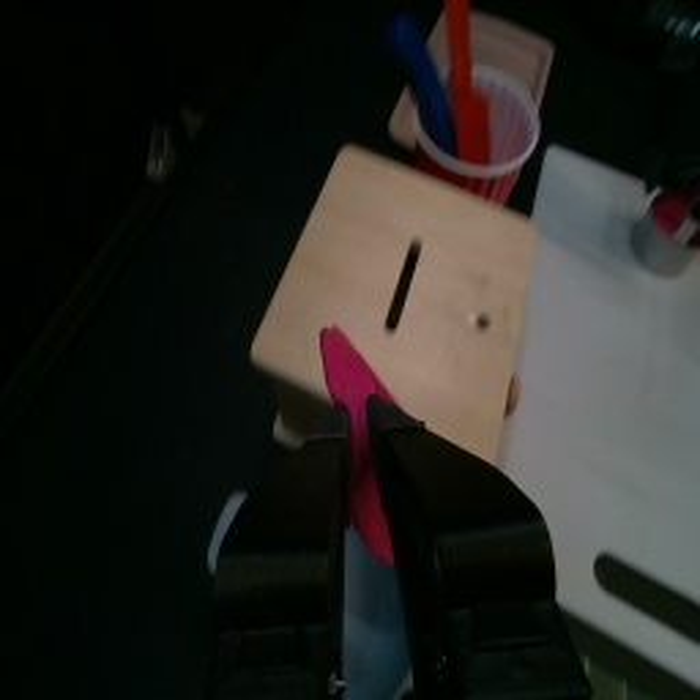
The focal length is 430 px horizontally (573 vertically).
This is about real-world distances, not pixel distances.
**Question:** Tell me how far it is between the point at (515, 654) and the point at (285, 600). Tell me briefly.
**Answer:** It comes to 3.7 cm.

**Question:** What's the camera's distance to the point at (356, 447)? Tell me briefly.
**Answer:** 13.6 cm.

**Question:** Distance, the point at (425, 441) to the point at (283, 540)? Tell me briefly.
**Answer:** Estimated: 4.4 cm.

